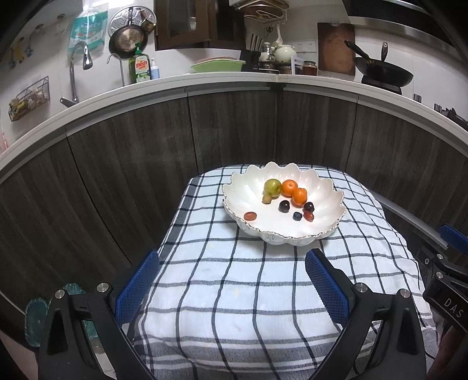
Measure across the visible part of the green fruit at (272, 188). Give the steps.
True size ≈ 4.9 cm
Edge pixels: (272, 178), (272, 198)
Size in the image = 198 - 178 = 20 px
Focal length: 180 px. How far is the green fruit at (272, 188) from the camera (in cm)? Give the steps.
Distance = focal length × true size / size in the image = 180 × 4.9 / 20 = 44.1 cm
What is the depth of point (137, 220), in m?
0.584
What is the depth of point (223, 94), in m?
0.574
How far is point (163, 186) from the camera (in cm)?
59.9
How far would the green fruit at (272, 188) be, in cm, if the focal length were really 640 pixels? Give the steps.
Distance = focal length × true size / size in the image = 640 × 4.9 / 20 = 156.8 cm
